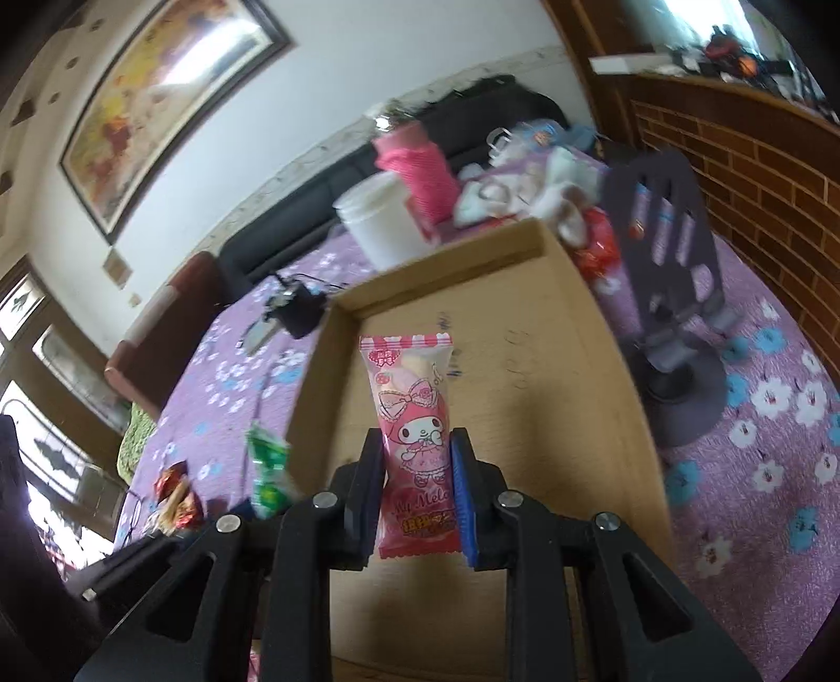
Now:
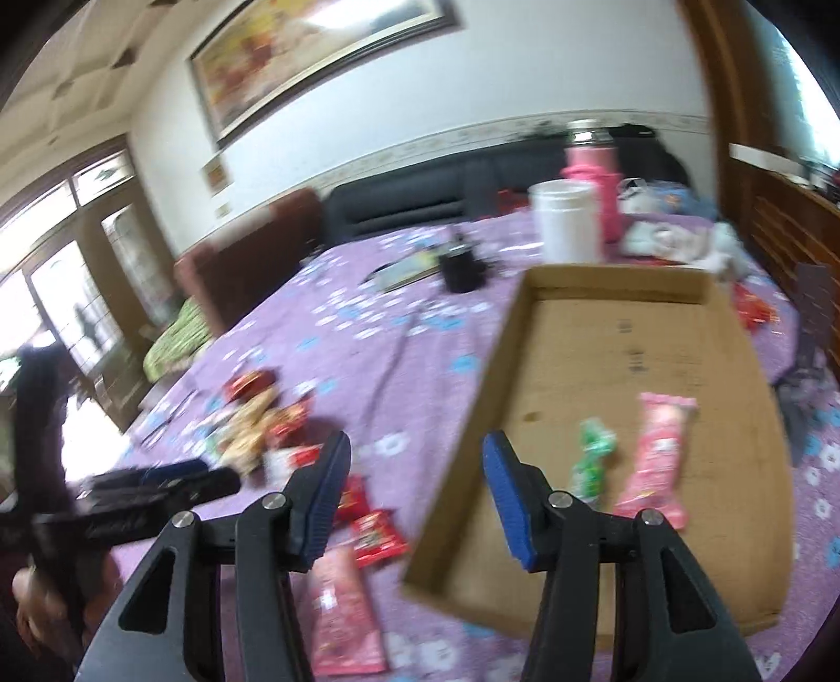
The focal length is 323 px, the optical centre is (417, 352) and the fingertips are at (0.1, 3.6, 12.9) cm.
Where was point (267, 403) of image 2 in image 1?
[180, 496]
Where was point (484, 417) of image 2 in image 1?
[300, 478]
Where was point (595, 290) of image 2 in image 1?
[416, 288]
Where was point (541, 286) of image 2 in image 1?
[357, 307]
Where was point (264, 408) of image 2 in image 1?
[177, 502]
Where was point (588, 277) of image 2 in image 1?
[401, 280]
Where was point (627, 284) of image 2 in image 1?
[447, 269]
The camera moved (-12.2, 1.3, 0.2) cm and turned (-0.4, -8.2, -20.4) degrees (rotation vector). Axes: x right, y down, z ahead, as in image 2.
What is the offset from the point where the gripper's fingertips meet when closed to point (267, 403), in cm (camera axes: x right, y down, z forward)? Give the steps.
Match in image 1: (180, 496)
Lens distortion: too large to triangulate
Estimated depth ≈ 31.8 cm
Right of the camera ≈ -16.1 cm
Down from the camera ≈ 5.4 cm
From the fingertips = (right, down, depth) − fingertips = (-16.1, 5.4, 31.8) − (0.1, 3.6, 12.9) = (-16.2, 1.8, 18.9) cm
Would the fingertips close on that exact spot? no
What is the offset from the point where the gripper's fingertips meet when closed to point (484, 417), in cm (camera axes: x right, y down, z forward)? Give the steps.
Match in image 1: (300, 478)
Lens distortion: too large to triangulate
Estimated depth ≈ 21.5 cm
Right of the camera ≈ 4.6 cm
Down from the camera ≈ 4.4 cm
From the fingertips = (right, down, depth) − fingertips = (4.6, 4.4, 21.5) − (0.1, 3.6, 12.9) = (4.5, 0.8, 8.6) cm
Would the fingertips close on that exact spot? no
